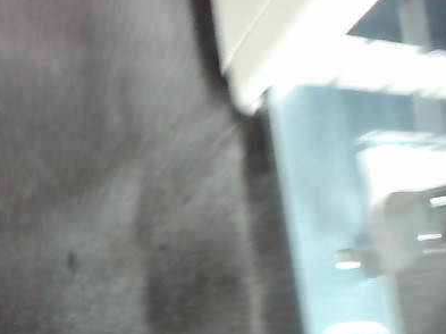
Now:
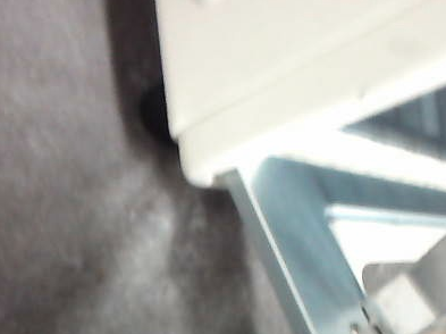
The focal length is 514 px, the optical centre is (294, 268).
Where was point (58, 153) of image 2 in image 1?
[151, 105]
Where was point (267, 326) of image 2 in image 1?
hidden
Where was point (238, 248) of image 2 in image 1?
hidden
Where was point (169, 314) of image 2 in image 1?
[248, 233]
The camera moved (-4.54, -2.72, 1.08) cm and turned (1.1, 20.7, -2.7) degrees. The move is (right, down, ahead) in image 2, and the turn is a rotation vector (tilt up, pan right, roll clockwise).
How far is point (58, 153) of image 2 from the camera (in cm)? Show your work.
Match in image 1: (151, 105)
Lens distortion: small
Without the rotation = (151, 105) rotated by (-1.1, -20.7, 2.7) degrees = (-71, 73)
Parallax in x = -71 - 58 = -129 px
Pixels from centre = -71 - 294 = -365 px
Depth = (focal length × move right - pixels from centre × move ahead) / parallax = (514 × (-4.54) - (-365) × 1.08) / (-129) = (-2333.56 - (-394.2)) / (-129) = -1939.36 / (-129) = 15.0 cm
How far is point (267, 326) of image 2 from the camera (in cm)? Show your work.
Match in image 1: hidden, so can't triangulate
Depth ≈ 20.1 cm
